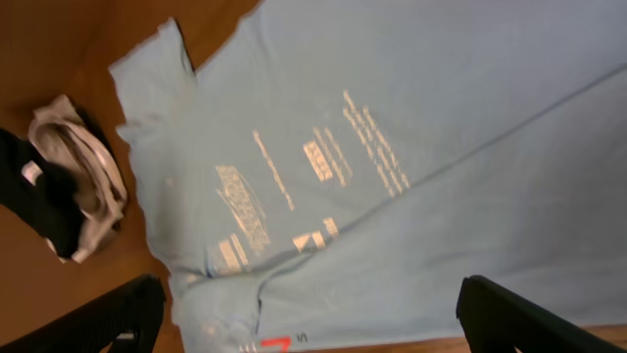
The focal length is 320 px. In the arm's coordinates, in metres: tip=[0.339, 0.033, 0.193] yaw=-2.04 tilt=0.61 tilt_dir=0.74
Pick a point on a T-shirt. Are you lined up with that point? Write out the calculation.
T-shirt: pixel (390, 133)
Spot straight below the gripper: (446, 173)
Offset right in the picture ≈ -0.049 m
Offset up in the picture ≈ 0.029 m
Picture right, in the arm's axes = (cos(yaw), sin(yaw)) = (cos(-2.04), sin(-2.04)) = (-0.452, -0.892)
Picture up, in the arm's axes = (-sin(yaw), cos(yaw)) = (0.892, -0.452)
Move = offset right × picture right + offset up × picture up = -0.049 × (-0.452, -0.892) + 0.029 × (0.892, -0.452) = (0.048, 0.031) m
Goal = tip + move = (0.339, 0.033) + (0.048, 0.031) = (0.387, 0.064) m
Length of the move = √(0.048² + 0.031²) = 0.057 m
Lined up (within 0.02 m)? 0.057 ≥ 0.02, so no
